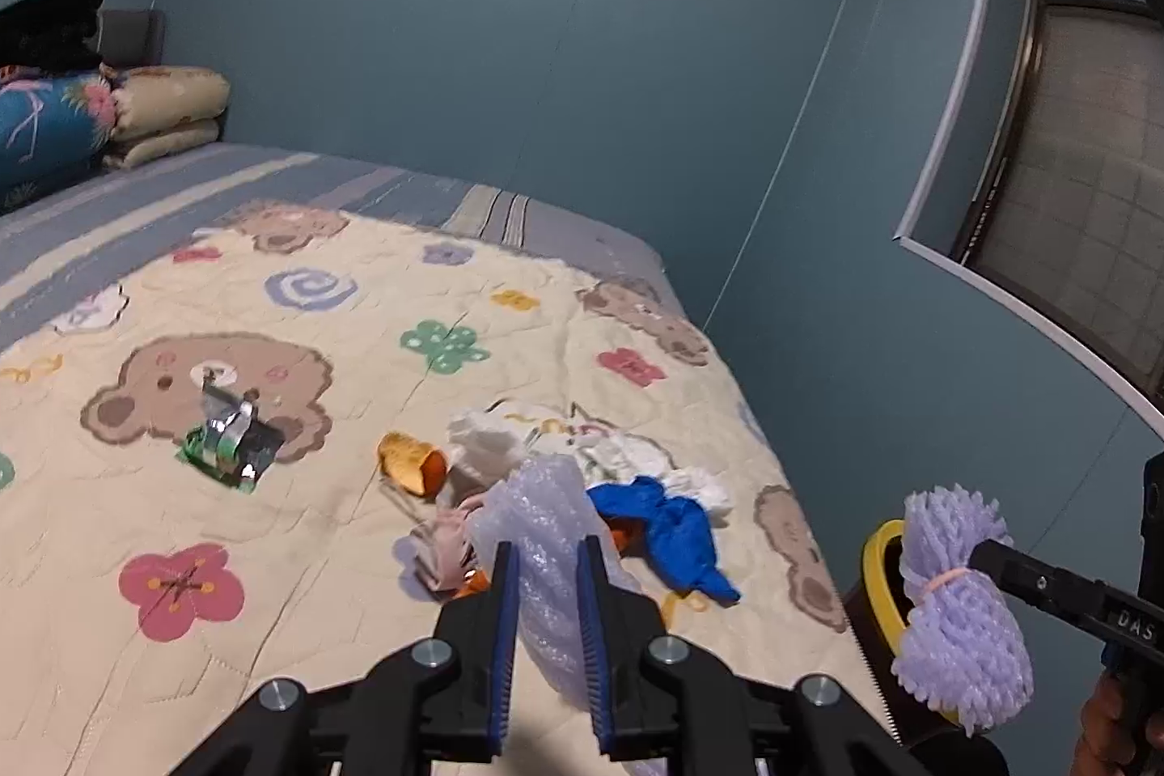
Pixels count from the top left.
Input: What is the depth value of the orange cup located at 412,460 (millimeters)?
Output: 359 mm from the camera.
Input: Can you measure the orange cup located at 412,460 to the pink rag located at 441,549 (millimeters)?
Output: I get 99 mm.
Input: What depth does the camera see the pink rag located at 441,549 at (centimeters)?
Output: The camera is 28.0 cm from the pink rag located at 441,549.
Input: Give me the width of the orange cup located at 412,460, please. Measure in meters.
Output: I'd estimate 0.040 m.
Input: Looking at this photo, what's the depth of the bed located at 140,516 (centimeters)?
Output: It's about 24.4 cm away.
